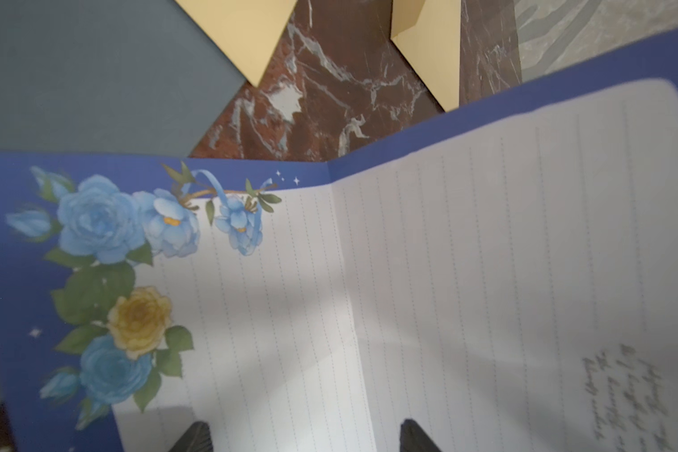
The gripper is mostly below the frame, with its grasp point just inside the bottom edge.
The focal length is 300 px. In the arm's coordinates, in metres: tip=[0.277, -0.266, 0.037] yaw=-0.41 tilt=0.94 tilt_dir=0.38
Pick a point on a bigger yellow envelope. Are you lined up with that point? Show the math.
Bigger yellow envelope: at (243, 25)
Where the gripper would land, going straight down: (258, 417)
Gap right in the picture ~ -0.015 m
Gap up in the picture ~ 0.142 m
Picture right, in the arm's axes = (cos(yaw), sin(yaw)) = (cos(-0.41), sin(-0.41)) = (0.917, -0.399)
Picture up, in the arm's axes = (-sin(yaw), cos(yaw)) = (0.399, 0.917)
Move = gap right * picture right + gap up * picture up = -0.015 * (0.917, -0.399) + 0.142 * (0.399, 0.917) = (0.043, 0.136) m
Target = tip + move = (0.277, -0.266) + (0.043, 0.136) = (0.320, -0.130) m
Distance to move = sqrt(0.043**2 + 0.136**2) = 0.143 m
Lined up (within 0.02 m)? 0.143 >= 0.02, so no
